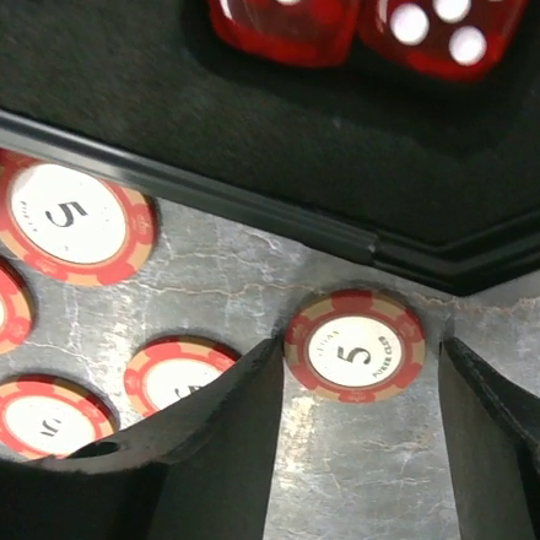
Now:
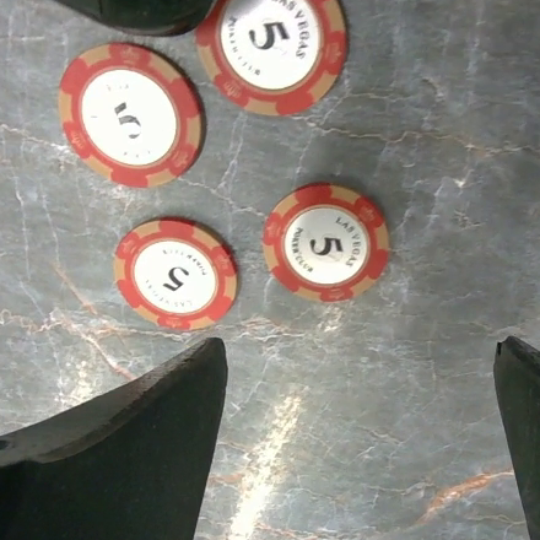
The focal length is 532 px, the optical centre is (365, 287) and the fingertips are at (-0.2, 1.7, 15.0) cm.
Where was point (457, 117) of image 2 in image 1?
[297, 267]
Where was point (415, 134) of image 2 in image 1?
[257, 286]
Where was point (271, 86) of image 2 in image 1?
[86, 260]
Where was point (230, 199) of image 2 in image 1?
[83, 355]
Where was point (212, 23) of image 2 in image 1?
[2, 209]
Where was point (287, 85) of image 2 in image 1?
[103, 258]
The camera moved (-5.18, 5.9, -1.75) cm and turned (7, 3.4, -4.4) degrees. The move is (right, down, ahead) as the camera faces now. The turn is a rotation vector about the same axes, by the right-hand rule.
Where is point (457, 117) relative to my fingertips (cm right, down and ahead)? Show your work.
In image 1: (297, 267)
Lens distortion: small
With the camera's turn undone = (297, 267) rotated by (-7, -3.4, 4.4) degrees = (264, 326)
Disparity in y = 326 - 117 = 209 px
Pixels from centre = 326 - 287 = 39 px
Depth = (focal length × move down - pixels from centre × move ahead) / disparity = (532 × 5.9 - 39 × (-1.75)) / 209 = (3138.8 - (-68.25)) / 209 = 3207.05 / 209 = 15.3 cm
Right of the camera = (x - centre x) × depth / focal length = (457 - 365) × 15.3 / 532 = 2.6 cm
Down from the camera = (y - centre y) × depth / focal length = (117 - 287) × 15.3 / 532 = -4.9 cm
Offset = (right, down, depth) - fingertips = (2.6, -4.9, 15.3) - (-0.2, 1.7, 15.0) = (2.8, -6.6, 0.3) cm
Between the fingers? no
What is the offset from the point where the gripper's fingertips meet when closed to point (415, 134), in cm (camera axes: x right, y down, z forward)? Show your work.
In image 1: (257, 286)
Lens distortion: small
With the camera's turn undone = (257, 286) rotated by (-7, -3.4, 4.4) degrees = (221, 342)
Disparity in y = 342 - 134 = 208 px
Pixels from centre = 342 - 287 = 55 px
Depth = (focal length × move down - pixels from centre × move ahead) / disparity = (532 × 5.9 - 55 × (-1.75)) / 208 = (3138.8 - (-96.25)) / 208 = 3235.05 / 208 = 15.6 cm
Right of the camera = (x - centre x) × depth / focal length = (415 - 365) × 15.6 / 532 = 1.5 cm
Down from the camera = (y - centre y) × depth / focal length = (134 - 287) × 15.6 / 532 = -4.5 cm
Offset = (right, down, depth) - fingertips = (1.5, -4.5, 15.6) - (-0.2, 1.7, 15.0) = (1.7, -6.2, 0.6) cm
Between the fingers? no
